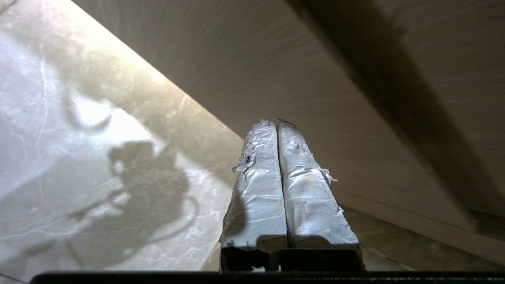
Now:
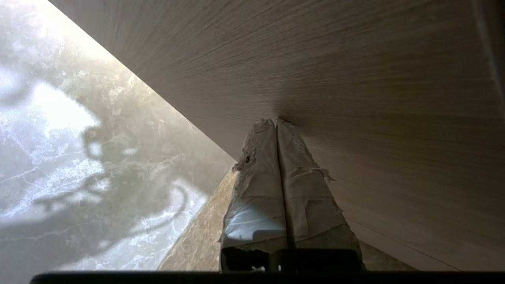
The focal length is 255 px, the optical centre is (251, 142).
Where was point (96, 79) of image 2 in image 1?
[156, 106]
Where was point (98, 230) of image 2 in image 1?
[161, 225]
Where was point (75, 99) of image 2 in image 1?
[142, 122]
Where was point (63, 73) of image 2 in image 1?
[134, 103]
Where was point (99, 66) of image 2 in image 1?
[158, 96]
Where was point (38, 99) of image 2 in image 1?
[118, 124]
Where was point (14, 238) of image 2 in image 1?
[104, 231]
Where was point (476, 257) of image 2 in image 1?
[426, 205]
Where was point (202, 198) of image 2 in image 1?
hidden
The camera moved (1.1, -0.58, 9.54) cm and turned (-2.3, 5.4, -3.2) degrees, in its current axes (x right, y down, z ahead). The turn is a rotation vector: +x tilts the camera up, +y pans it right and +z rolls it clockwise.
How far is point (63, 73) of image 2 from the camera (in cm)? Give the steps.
In image 1: (134, 103)
Lens distortion: small
Without the rotation = (134, 103) rotated by (2.3, -5.4, 3.2) degrees = (105, 83)
Disparity in x = 105 - 63 = 42 px
Pixels from centre = 105 - 251 = -146 px
Depth = (focal length · move right - pixels from centre · move ahead) / disparity = (255 · 1.1 - (-146) · 9.54) / 42 = (280.5 - (-1392.84)) / 42 = 1673.34 / 42 = 39.8 cm
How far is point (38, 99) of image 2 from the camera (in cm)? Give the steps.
In image 1: (118, 124)
Lens distortion: small
Without the rotation = (118, 124) rotated by (2.3, -5.4, 3.2) degrees = (87, 104)
Disparity in x = 87 - 38 = 49 px
Pixels from centre = 87 - 251 = -164 px
Depth = (focal length · move right - pixels from centre · move ahead) / disparity = (255 · 1.1 - (-164) · 9.54) / 49 = (280.5 - (-1564.56)) / 49 = 1845.06 / 49 = 37.7 cm
